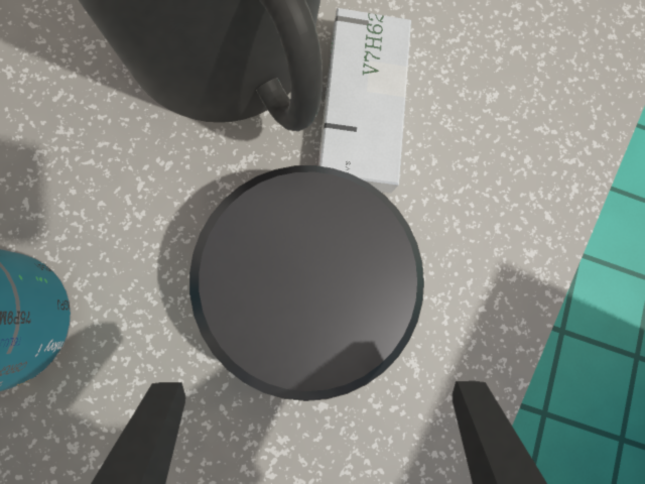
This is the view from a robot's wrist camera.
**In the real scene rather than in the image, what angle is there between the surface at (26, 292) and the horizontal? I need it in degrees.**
90 deg.

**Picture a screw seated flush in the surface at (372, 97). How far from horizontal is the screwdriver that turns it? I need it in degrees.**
90 deg.

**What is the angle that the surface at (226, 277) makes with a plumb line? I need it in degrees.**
90 deg.

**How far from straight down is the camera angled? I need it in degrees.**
11 deg.

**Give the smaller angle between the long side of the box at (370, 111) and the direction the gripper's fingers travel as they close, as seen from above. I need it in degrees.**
84 deg.

